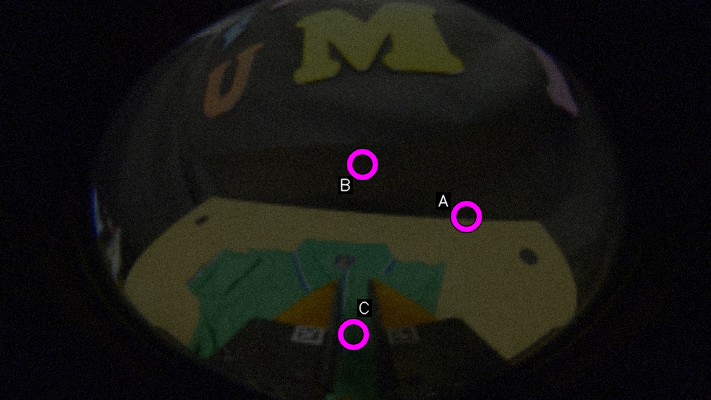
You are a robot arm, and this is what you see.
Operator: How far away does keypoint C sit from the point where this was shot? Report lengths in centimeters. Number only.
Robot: 15.4
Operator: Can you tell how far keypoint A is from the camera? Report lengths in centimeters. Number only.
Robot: 37.0
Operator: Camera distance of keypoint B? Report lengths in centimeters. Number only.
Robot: 34.8
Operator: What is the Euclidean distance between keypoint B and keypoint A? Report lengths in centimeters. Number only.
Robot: 28.2
